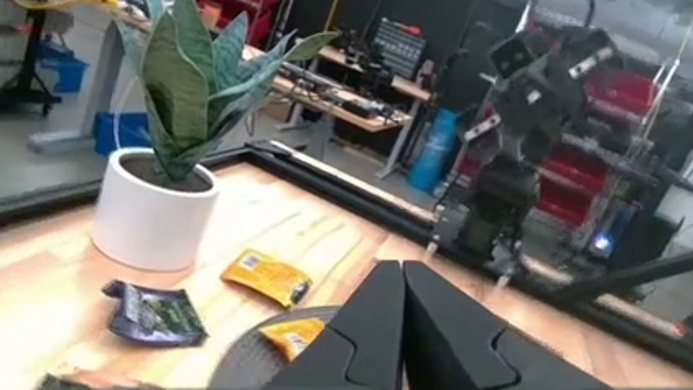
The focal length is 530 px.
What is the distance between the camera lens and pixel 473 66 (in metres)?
4.57

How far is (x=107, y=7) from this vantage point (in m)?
2.24

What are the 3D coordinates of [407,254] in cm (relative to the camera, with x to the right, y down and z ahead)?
(8.1, 7.9, 71.1)

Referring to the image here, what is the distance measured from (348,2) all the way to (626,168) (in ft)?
8.93

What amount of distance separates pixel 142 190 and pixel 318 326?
7.13 inches

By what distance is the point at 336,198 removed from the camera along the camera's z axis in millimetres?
793

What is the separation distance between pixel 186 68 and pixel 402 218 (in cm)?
48.1

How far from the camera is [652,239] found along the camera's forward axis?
3.71m

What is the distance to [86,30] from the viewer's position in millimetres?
3669

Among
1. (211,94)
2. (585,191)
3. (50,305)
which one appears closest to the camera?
(50,305)

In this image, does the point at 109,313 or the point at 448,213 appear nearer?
the point at 109,313

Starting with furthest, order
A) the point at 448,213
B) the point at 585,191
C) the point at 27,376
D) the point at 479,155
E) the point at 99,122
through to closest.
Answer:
the point at 585,191, the point at 99,122, the point at 448,213, the point at 479,155, the point at 27,376

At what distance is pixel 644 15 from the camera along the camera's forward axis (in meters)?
4.32

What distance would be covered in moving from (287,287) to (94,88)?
108.25 inches

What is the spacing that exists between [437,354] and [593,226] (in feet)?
13.79

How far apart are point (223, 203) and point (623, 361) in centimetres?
52.7

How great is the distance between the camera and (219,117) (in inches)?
16.85

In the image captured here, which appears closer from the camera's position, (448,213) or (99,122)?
(448,213)

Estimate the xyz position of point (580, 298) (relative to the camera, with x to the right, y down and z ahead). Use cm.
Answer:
(32.2, 14.3, 72.6)

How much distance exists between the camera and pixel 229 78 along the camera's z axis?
17.97 inches

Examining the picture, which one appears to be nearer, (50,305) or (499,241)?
(50,305)

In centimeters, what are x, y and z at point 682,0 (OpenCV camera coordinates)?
(270.8, -156.6, 421.7)

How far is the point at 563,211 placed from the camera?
4115 mm
